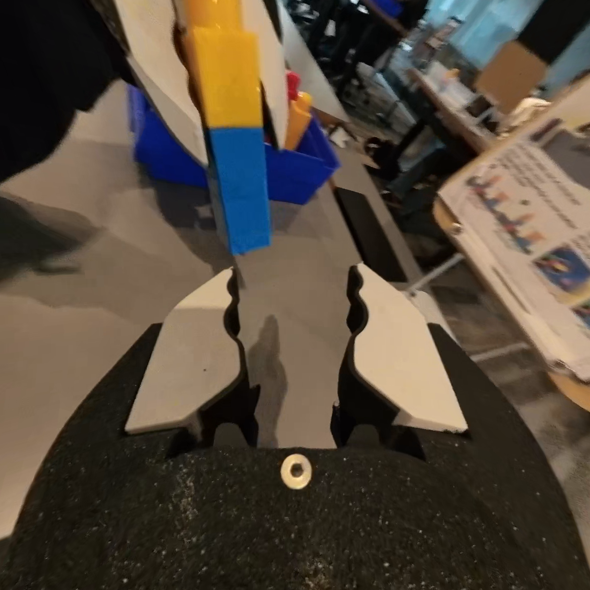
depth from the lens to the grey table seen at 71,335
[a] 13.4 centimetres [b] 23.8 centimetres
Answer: [b]
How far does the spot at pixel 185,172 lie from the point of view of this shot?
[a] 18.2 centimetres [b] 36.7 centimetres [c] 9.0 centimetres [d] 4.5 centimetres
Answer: [b]
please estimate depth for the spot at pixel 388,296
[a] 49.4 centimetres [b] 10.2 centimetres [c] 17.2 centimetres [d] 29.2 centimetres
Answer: [b]
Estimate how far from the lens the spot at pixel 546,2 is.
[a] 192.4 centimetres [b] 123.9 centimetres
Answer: [b]
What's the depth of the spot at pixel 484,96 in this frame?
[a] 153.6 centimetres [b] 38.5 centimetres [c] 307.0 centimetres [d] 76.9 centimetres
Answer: [a]
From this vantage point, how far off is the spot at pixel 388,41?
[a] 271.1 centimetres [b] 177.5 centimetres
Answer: [a]
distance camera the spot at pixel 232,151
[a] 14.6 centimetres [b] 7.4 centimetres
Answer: [a]
